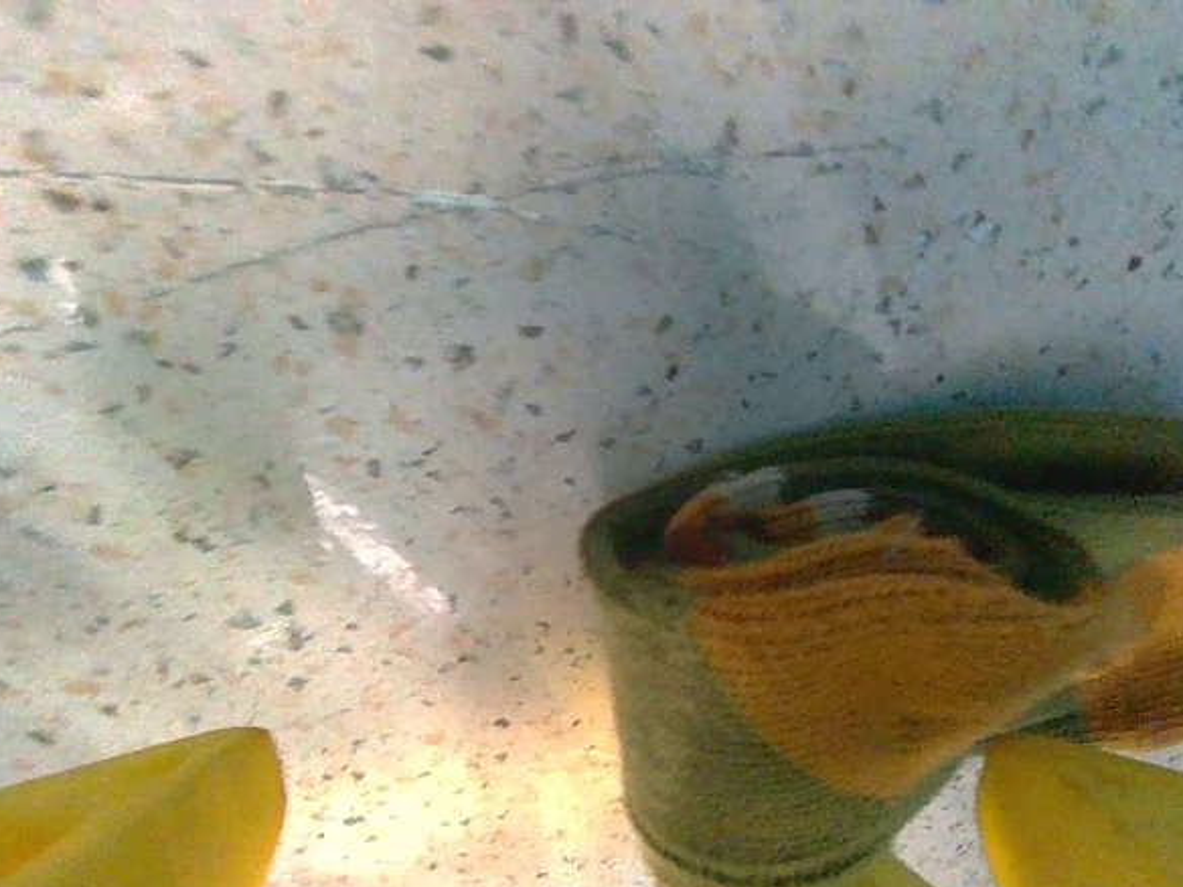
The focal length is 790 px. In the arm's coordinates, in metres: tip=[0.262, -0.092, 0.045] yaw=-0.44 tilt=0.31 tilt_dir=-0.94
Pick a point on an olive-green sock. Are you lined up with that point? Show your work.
Olive-green sock: pixel (819, 671)
Going straight down, the gripper lands at: (563, 573)
Error right in the picture: about 0.021 m
Error up in the picture: about 0.013 m (measured in the arm's xy plane; from this camera angle, the point appears below the landing spot)
Picture right, in the arm's axes = (cos(yaw), sin(yaw)) = (cos(-0.44), sin(-0.44)) = (0.905, -0.426)
Picture up, in the arm's axes = (-sin(yaw), cos(yaw)) = (0.426, 0.905)
Move = error right * picture right + error up * picture up = 0.021 * (0.905, -0.426) + 0.013 * (0.426, 0.905) = (0.025, 0.003) m
Target = tip + move = (0.262, -0.092) + (0.025, 0.003) = (0.287, -0.089) m
Distance to move = sqrt(0.025^2 + 0.003^2) = 0.025 m
Lined up (within 0.02 m)? 0.025 >= 0.02, so no
